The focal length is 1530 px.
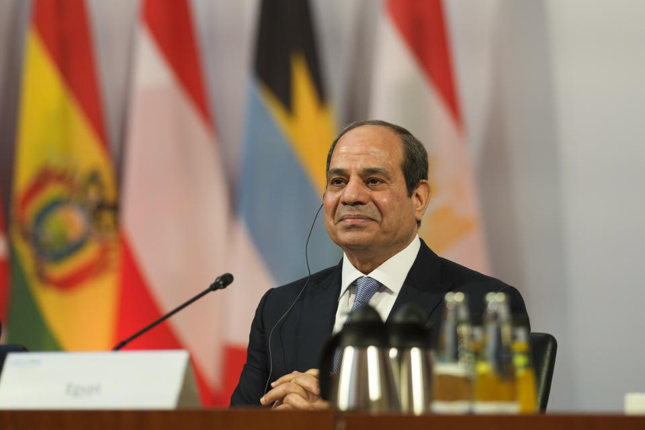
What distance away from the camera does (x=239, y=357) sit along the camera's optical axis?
709cm

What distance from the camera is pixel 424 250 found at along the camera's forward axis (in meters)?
4.74

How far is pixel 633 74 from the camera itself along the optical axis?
24.7 ft

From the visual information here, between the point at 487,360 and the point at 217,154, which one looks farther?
the point at 217,154

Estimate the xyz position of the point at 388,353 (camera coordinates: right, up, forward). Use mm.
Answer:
(107, -223, 2465)

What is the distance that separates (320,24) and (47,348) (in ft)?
7.11

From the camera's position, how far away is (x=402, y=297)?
4.41m

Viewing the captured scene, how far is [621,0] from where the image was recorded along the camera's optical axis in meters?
7.63

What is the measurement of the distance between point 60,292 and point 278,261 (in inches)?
49.0

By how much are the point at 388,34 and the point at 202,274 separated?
1460 mm

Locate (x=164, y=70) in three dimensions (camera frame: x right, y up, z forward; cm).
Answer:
(-77, 70, 744)

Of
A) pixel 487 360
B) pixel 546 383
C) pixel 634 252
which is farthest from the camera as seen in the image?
pixel 634 252

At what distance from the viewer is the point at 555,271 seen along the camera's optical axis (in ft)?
24.3

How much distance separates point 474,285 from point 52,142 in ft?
11.9

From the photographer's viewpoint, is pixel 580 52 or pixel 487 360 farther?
pixel 580 52

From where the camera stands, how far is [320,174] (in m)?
7.26

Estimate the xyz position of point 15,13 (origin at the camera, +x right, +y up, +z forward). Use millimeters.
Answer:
(-1648, 1085, 8203)

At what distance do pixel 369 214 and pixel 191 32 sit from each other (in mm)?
3198

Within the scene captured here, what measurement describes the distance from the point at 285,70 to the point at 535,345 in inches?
136

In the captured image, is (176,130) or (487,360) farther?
(176,130)

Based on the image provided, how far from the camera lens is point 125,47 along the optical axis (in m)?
8.18

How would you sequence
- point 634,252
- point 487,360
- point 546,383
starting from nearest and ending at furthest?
point 487,360
point 546,383
point 634,252

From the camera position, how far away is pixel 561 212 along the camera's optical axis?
7.43m
